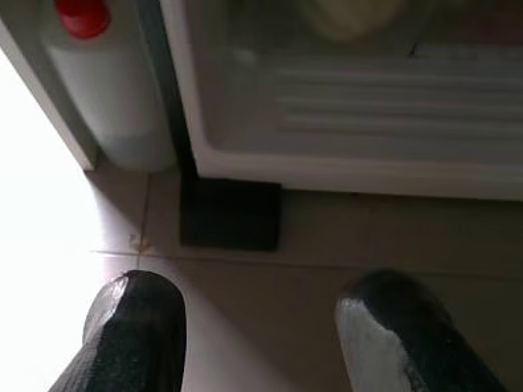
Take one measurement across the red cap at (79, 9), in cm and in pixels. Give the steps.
True span ~ 3.6 cm
Edges: (60, 17), (103, 0)
Apparent span = sqrt((103 - 60)**2 + (17 - 0)**2) = 46 px
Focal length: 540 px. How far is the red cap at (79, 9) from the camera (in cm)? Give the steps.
Depth = focal length * true span / apparent span = 540 * 3.6 / 46 = 42.3 cm
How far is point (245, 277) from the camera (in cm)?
60.0
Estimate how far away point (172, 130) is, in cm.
50.4
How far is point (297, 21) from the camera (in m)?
0.517
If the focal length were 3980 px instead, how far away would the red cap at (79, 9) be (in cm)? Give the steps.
Depth = focal length * true span / apparent span = 3980 * 3.6 / 46 = 311.5 cm
